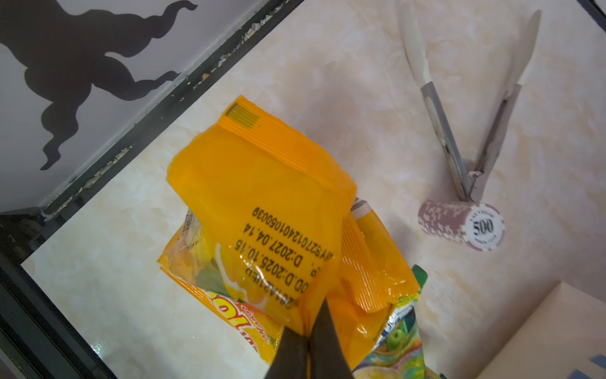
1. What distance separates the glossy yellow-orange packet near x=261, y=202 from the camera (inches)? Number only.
3.0
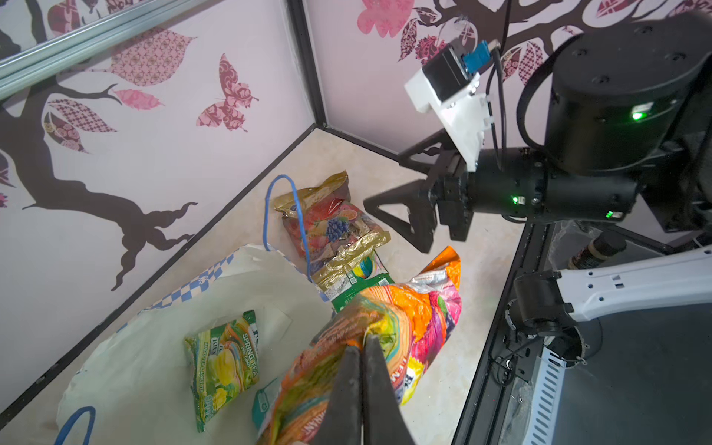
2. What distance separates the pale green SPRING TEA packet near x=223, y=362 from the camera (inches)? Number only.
16.7
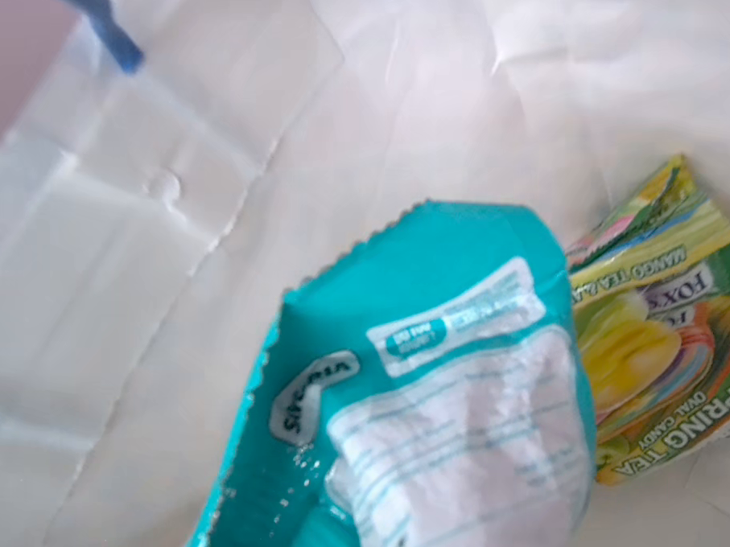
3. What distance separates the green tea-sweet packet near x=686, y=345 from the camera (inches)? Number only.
8.1
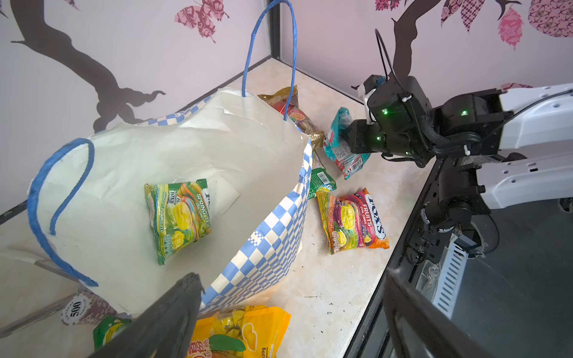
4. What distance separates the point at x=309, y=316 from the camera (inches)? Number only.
14.8
